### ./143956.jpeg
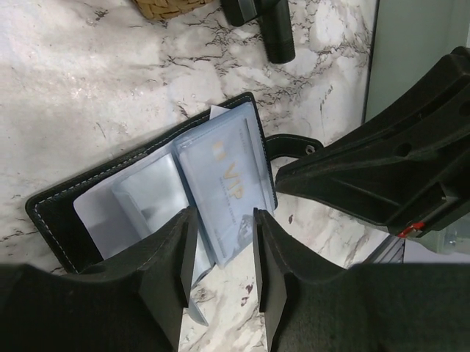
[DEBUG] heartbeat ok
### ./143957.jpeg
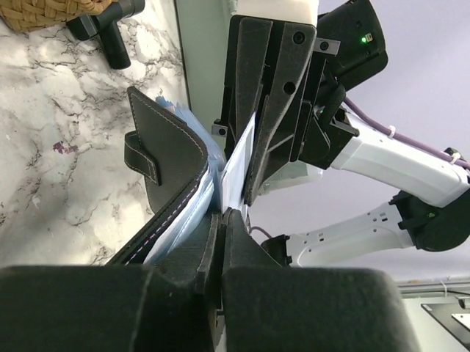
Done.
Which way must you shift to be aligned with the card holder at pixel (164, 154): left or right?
left

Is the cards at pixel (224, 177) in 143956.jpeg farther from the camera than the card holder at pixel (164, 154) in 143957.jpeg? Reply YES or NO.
YES

